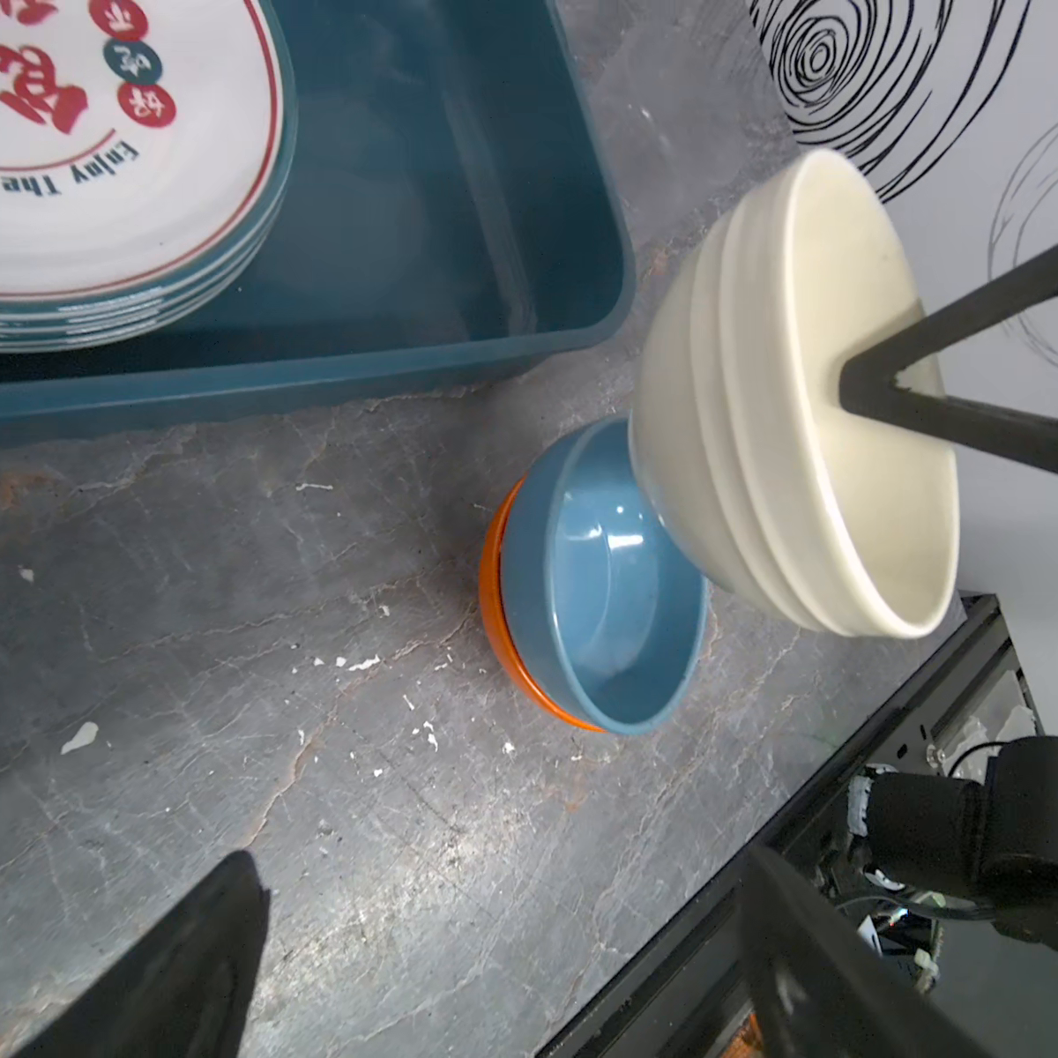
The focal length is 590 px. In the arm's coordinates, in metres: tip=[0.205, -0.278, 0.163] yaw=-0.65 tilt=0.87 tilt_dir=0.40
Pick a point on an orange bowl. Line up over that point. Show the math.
Orange bowl: at (493, 578)
Spot straight below the gripper: (285, 780)
Gap right in the image ≈ 0.062 m
Gap up in the image ≈ 0.069 m
Image right, in the arm's axes = (cos(yaw), sin(yaw)) = (cos(-0.65), sin(-0.65)) = (0.796, -0.605)
Image up, in the arm's axes = (-sin(yaw), cos(yaw)) = (0.605, 0.796)
Move = gap right × image right + gap up × image up = 0.062 × (0.796, -0.605) + 0.069 × (0.605, 0.796) = (0.091, 0.017) m
New position = tip + move = (0.205, -0.278) + (0.091, 0.017) = (0.296, -0.261) m
Distance to move = √(0.091² + 0.017²) = 0.093 m
Lined up to begin with (within 0.02 m)? 0.093 ≥ 0.02, so no
